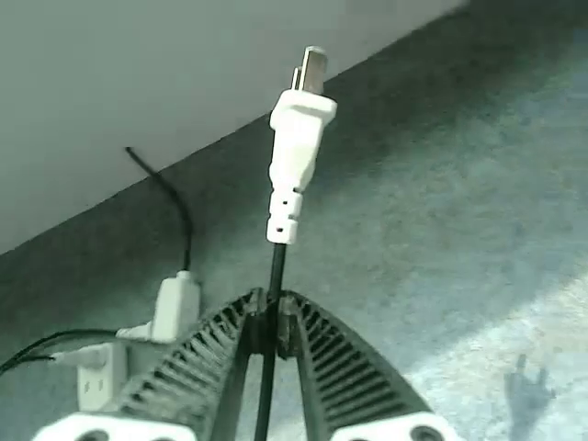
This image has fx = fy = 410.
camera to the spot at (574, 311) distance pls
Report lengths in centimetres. 26.7 cm
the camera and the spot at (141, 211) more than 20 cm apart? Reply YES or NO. YES
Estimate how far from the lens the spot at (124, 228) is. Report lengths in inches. 15.0 in
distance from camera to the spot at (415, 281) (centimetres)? 29.9 cm
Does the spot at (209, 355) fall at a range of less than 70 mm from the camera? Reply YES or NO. NO
